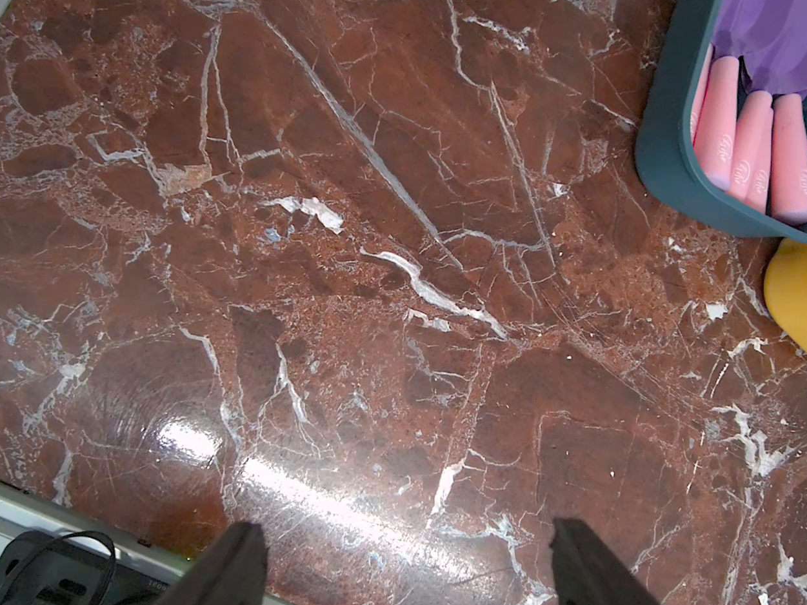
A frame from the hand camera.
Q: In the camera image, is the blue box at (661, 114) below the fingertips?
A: No.
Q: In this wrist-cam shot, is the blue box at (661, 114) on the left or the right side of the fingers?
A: That's right.
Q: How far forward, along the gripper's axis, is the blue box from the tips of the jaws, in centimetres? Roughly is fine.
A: About 28 centimeters along the axis.
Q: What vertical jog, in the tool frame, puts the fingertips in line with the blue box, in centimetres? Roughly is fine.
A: Jog 6 centimeters up.
